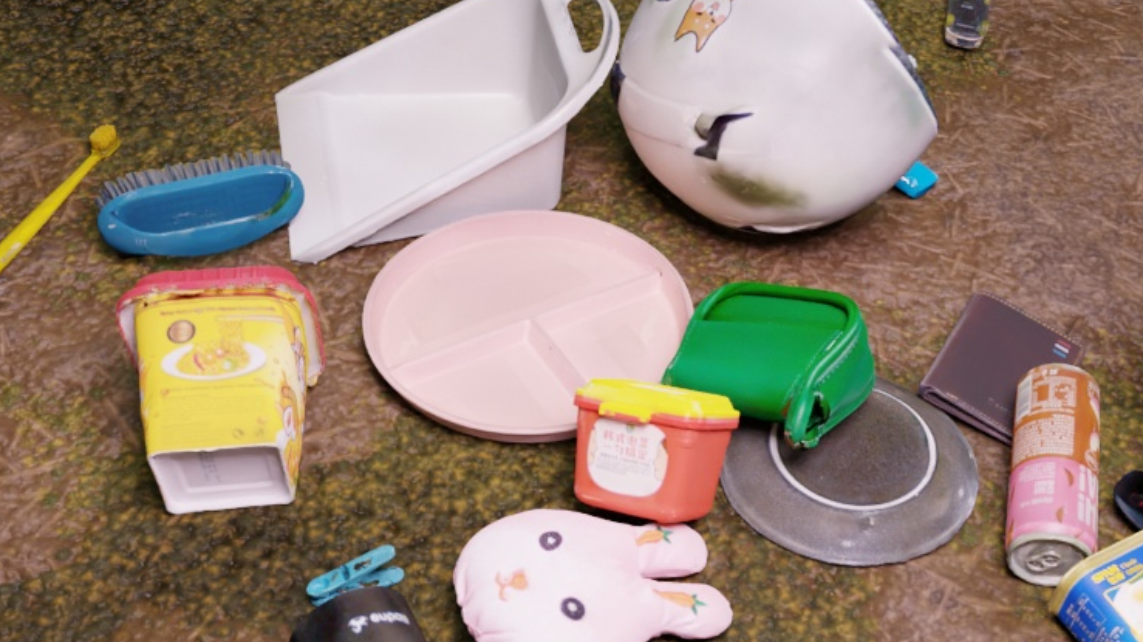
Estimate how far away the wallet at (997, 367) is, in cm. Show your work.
Edge pixels: (968, 300), (1080, 365)
Actual span across the view ≈ 9.4 cm
Span in pixels = √((1080 − 968)² + (365 − 300)²) = 129 px
Focal length ≈ 1420 px
Depth = focal length × actual span ÷ span in pixels = 1420 × 9.4 ÷ 129 = 103.5 cm
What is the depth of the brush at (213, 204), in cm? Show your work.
Edge pixels: (98, 227), (304, 192)
Actual span across the view ≈ 15.2 cm
Span in pixels = √((304 − 98)² + (227 − 192)²) = 209 px
Depth = focal length × actual span ÷ span in pixels = 1420 × 15.2 ÷ 209 = 103.3 cm
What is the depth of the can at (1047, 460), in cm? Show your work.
Edge pixels: (1056, 363), (1049, 585)
Actual span across the view ≈ 14.7 cm
Span in pixels = √((1056 − 1049)² + (585 − 363)²) = 222 px
Depth = focal length × actual span ÷ span in pixels = 1420 × 14.7 ÷ 222 = 94.0 cm
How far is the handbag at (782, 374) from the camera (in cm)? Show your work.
Edge pixels: (694, 309), (869, 395)
Actual span across the view ≈ 13.0 cm
Span in pixels = √((869 − 694)² + (395 − 309)²) = 195 px
Depth = focal length × actual span ÷ span in pixels = 1420 × 13.0 ÷ 195 = 94.7 cm
